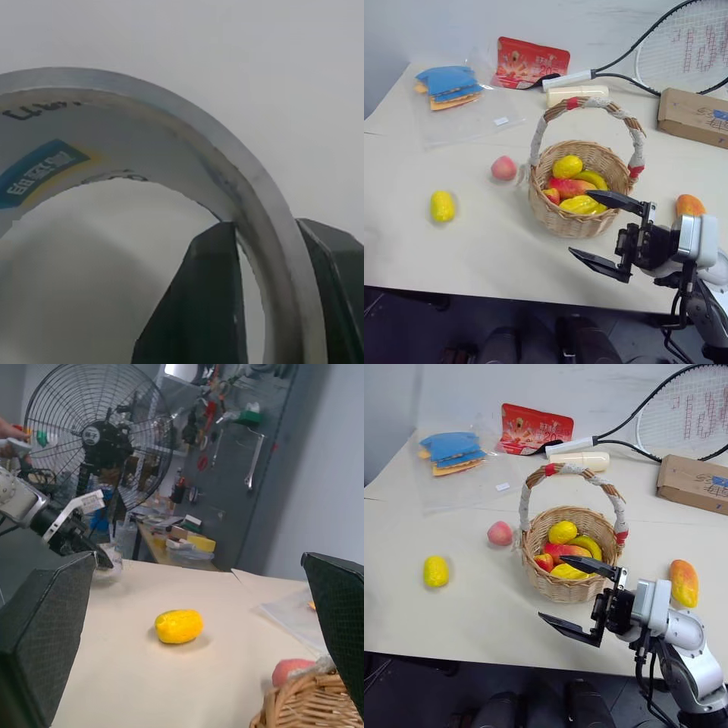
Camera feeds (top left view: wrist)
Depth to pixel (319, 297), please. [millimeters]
70mm from the camera.

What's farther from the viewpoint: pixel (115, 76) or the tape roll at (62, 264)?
The tape roll at (62, 264) is further.

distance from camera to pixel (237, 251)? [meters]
Maybe 0.074m.

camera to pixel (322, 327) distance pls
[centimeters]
Close to 6.7cm.

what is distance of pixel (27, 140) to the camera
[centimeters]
Roughly 9.4cm.

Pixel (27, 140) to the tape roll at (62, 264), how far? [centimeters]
I'd say 4.4cm.

